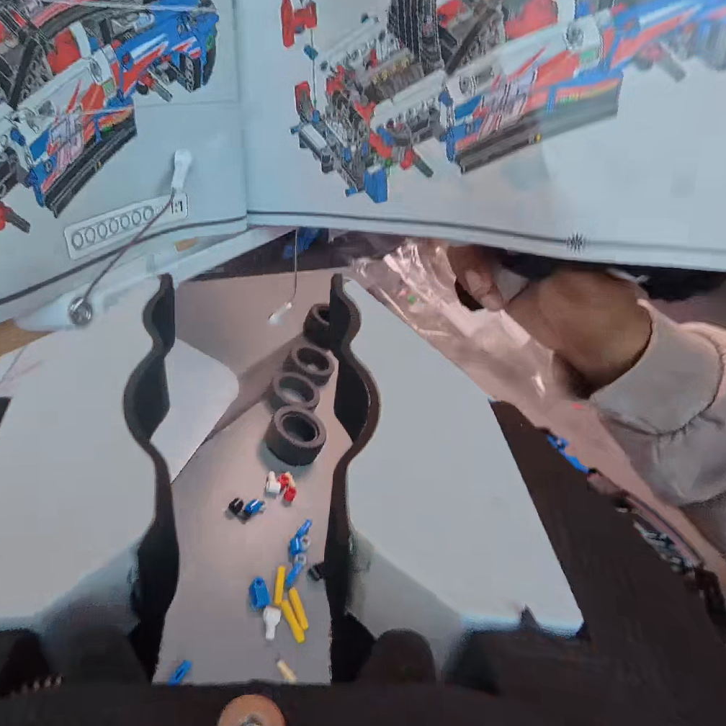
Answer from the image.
pixel 58,529 z distance from camera ... 6.7 cm.
d(pixel 58,529, pixel 2,392) ... 34.3 cm.
larger camera distance pixel 469,678 or pixel 530,226 ... Pixel 530,226.
depth of pixel 511,122 ... 24.8 cm.
pixel 81,430 range from camera ... 8.1 cm.
